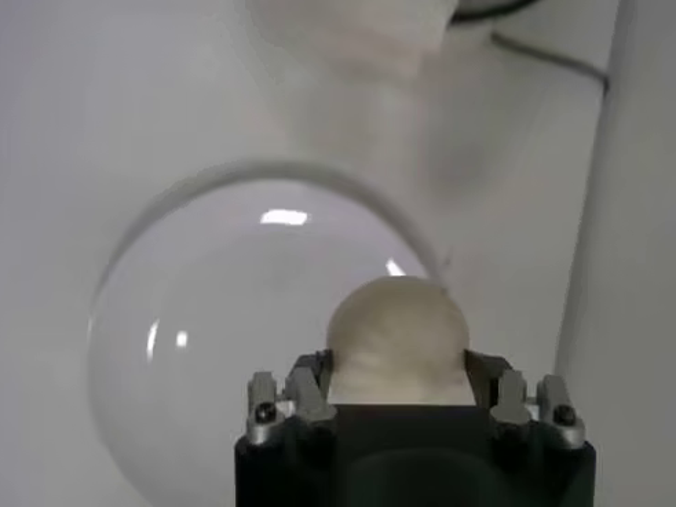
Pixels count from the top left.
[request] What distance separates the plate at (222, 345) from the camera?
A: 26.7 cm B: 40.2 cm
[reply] B
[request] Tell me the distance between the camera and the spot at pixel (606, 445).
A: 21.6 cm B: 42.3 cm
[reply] B
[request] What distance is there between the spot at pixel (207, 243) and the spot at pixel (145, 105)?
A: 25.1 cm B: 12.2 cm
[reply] B
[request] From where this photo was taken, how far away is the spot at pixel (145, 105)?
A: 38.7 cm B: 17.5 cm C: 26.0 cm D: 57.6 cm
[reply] A
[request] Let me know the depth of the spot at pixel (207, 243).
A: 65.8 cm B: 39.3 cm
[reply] B
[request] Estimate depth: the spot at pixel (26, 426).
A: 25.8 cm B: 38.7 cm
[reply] B
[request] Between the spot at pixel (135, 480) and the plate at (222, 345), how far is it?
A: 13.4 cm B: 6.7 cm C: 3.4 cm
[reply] A
